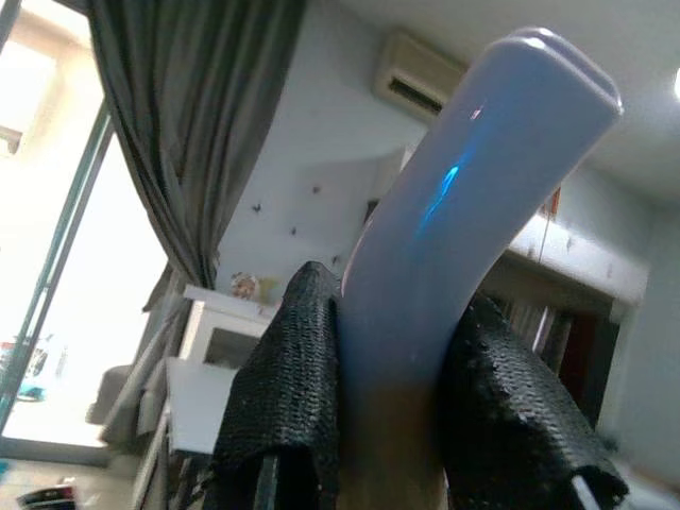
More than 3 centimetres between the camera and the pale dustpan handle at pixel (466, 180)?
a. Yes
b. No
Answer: a
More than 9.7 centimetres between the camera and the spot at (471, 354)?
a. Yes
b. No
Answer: b
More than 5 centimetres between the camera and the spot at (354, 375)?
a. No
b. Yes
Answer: b
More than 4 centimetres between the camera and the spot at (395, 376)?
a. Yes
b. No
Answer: a
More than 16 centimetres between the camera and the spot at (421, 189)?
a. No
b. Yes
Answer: a
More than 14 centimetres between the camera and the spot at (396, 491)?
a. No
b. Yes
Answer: a
